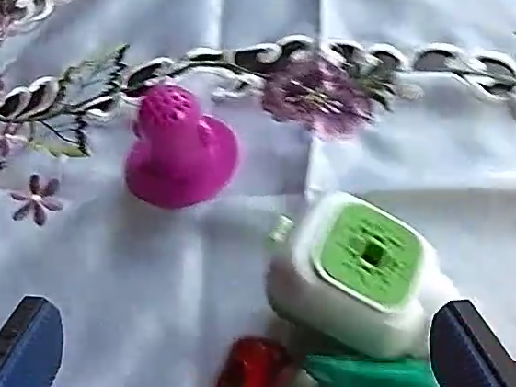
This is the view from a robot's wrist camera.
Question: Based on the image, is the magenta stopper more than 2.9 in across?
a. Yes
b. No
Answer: b.

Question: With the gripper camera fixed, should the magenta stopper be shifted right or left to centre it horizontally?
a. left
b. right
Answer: b.

